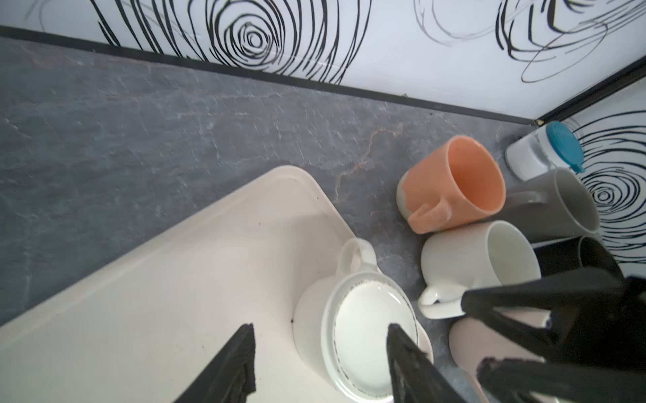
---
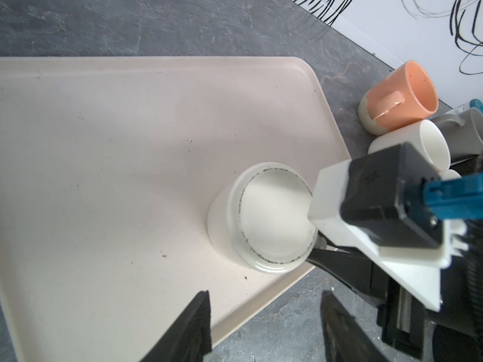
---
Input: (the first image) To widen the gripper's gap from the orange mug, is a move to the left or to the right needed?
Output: Left
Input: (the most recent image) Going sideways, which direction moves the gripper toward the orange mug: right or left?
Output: Right
